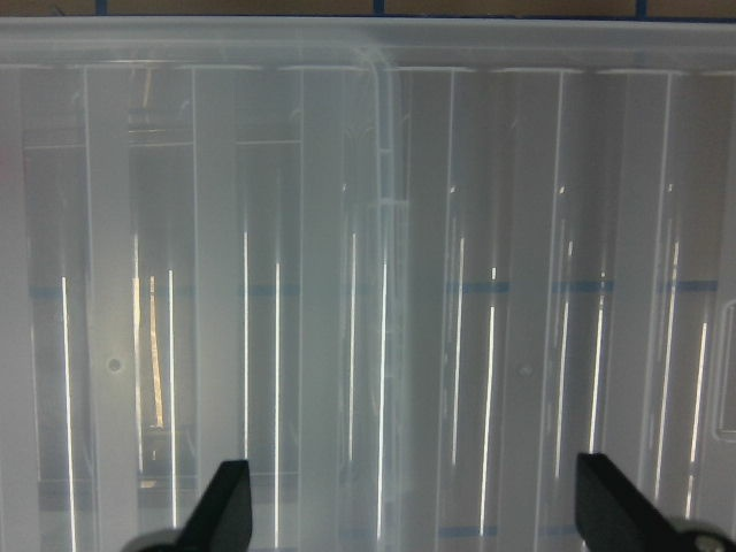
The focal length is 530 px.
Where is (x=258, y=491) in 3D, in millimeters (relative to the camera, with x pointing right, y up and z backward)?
(-63, -120, -299)

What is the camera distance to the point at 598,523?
0.131 meters

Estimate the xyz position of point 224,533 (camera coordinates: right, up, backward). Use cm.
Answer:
(-3.3, -5.8, -12.0)

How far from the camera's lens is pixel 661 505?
287 mm

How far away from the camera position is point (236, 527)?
5.10 inches

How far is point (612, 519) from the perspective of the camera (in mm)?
123

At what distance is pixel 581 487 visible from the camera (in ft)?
0.465

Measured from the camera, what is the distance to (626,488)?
0.125 meters

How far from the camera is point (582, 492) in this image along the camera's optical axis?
141 mm

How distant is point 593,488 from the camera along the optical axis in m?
0.133

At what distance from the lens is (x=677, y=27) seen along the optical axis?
304 millimetres

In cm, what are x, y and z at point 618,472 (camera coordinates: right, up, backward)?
(6.0, -4.8, -13.0)
